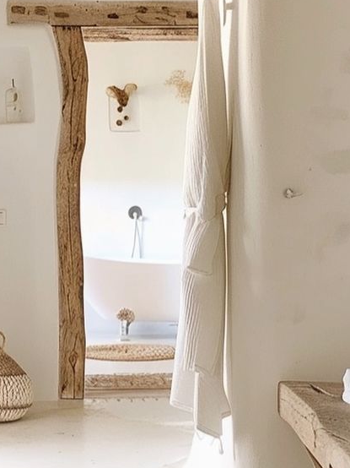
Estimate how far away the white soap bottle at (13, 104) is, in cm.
573.4
